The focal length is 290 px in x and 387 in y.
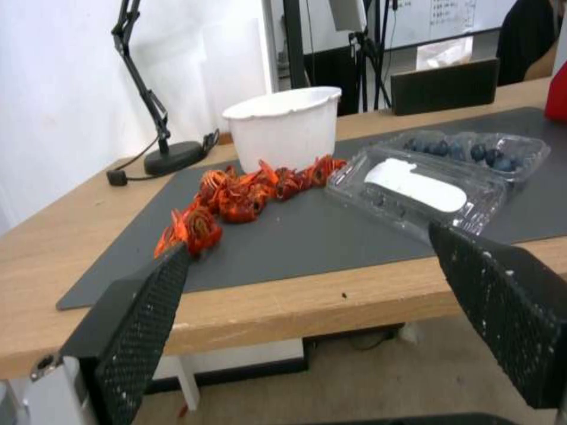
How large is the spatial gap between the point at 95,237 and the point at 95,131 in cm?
52.6

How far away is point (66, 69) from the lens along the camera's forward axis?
804mm

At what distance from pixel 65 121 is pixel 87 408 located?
1010 millimetres

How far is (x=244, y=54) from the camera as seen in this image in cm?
75.1

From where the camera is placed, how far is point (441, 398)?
1.018m

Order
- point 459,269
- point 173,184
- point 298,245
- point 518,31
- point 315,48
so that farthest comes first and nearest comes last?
point 315,48, point 518,31, point 173,184, point 298,245, point 459,269

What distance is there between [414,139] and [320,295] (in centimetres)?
32.7

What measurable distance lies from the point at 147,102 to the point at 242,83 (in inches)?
9.39

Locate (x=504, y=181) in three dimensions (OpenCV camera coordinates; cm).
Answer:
(23.9, -2.5, 31.6)

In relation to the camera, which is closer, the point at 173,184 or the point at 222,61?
the point at 173,184

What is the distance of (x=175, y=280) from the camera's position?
106 mm

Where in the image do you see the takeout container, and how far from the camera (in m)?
(472, 151), 0.397 m

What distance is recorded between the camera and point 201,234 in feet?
1.172

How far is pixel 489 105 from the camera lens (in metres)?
0.691

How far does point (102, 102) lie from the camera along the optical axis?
83.2cm

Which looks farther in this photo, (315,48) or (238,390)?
(315,48)

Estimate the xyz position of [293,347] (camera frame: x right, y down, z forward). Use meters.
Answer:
(0.040, 0.401, 1.149)

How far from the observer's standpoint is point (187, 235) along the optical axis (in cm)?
35.7
